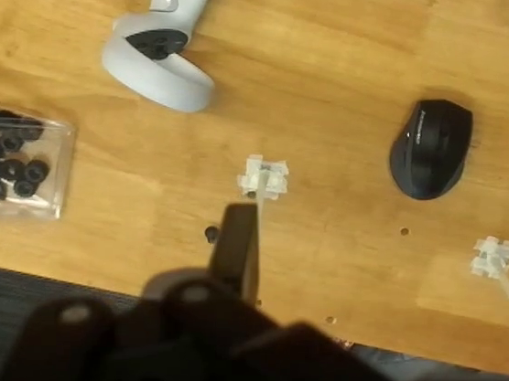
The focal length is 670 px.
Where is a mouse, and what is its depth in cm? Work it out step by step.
Location: (432, 150)
Edges: (415, 199), (445, 99)
Size in pixels = sqrt((445 - 415)^2 + (199 - 99)^2) = 104 px
Real size ≈ 10.0 cm
Depth = focal length * real size / size in pixels = 670 * 10.0 / 104 = 64.4 cm
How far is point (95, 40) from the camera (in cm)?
58.5
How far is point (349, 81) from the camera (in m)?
0.608
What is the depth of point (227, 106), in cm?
61.5
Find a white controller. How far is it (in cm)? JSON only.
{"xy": [185, 3], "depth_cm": 54.5}
